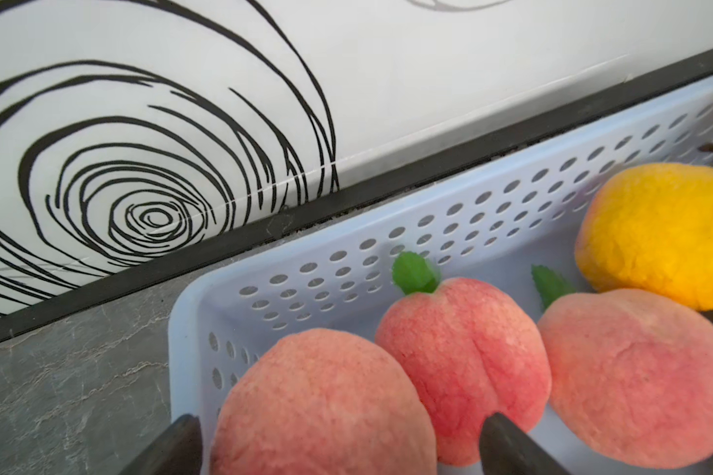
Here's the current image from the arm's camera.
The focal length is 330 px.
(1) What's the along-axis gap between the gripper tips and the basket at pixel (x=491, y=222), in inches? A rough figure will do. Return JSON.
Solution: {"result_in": 4}
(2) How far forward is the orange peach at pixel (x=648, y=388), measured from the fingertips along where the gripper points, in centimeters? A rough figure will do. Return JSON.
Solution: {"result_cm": 2}
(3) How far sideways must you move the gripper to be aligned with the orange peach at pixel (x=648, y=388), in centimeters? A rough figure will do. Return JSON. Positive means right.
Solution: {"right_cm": 11}
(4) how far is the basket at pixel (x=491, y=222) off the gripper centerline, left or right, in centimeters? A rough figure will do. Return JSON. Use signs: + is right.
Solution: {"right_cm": 8}
